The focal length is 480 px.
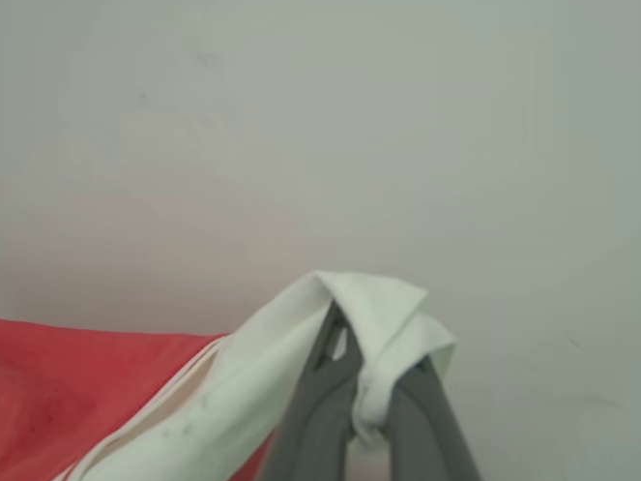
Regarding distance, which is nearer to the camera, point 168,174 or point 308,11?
point 308,11

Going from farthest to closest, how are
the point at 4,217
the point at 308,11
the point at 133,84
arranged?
the point at 4,217 > the point at 133,84 > the point at 308,11

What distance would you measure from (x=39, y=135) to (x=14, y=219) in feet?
0.241

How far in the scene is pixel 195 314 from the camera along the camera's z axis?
0.351 metres

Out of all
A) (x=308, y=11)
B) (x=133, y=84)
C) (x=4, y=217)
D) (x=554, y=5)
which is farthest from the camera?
(x=4, y=217)

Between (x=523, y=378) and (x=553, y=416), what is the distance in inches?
1.86

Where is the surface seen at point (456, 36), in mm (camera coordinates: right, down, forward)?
(65, -98, 226)

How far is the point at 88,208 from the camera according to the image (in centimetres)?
32.2

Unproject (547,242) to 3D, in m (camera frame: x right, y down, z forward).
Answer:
(0.133, 0.001, 0.266)

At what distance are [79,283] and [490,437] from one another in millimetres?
336

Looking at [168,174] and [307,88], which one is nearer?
[307,88]

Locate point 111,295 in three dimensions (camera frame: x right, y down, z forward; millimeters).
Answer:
(-153, 41, 359)

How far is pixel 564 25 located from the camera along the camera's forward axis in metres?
0.213

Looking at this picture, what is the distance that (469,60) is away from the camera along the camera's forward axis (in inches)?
9.05

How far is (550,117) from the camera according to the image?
0.233m

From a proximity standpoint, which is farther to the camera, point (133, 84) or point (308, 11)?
point (133, 84)

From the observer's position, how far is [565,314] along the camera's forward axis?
28.7 centimetres

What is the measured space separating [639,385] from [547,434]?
7.9cm

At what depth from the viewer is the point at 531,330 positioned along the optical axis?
0.298 meters

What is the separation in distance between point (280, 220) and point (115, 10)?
5.45 inches

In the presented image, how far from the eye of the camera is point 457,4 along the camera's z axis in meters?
0.219

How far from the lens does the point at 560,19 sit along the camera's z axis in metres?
0.212

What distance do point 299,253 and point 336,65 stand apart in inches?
4.58
